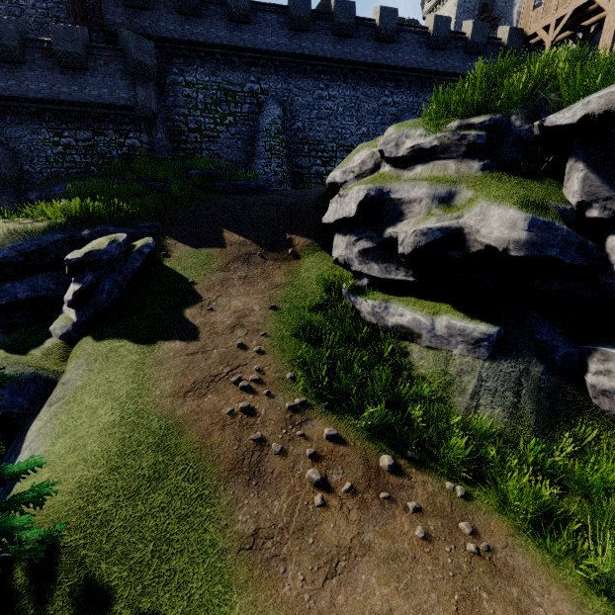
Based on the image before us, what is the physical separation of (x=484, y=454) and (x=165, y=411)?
22.8ft

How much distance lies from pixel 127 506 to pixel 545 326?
9226mm

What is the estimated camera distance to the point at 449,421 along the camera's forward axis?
7157 mm

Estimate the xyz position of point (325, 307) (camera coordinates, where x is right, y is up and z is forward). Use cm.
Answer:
(64, -1, 1099)

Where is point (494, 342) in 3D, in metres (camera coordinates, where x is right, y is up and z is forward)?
(4.46, -0.83, 7.55)

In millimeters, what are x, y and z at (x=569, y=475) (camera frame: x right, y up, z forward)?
(5345, -3418, 6505)

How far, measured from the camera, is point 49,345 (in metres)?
9.35

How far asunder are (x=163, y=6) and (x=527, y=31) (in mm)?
24993

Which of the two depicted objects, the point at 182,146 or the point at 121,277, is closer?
the point at 121,277

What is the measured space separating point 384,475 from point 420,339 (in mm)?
3712

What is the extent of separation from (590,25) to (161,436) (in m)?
34.3

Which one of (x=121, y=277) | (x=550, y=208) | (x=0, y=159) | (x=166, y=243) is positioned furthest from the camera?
(x=0, y=159)

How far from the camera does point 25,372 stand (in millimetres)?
8498

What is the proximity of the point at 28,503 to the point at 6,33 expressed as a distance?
23.3m

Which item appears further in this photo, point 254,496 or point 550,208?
point 550,208

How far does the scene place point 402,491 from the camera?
6066mm

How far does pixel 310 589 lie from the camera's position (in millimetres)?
4580

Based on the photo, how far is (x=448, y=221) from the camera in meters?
7.35

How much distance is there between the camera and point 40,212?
12.4 meters

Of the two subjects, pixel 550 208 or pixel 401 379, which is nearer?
pixel 550 208

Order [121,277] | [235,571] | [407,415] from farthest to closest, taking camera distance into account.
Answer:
[121,277] > [407,415] > [235,571]

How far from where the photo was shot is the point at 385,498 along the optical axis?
5.89 metres

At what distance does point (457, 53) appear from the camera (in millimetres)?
23148
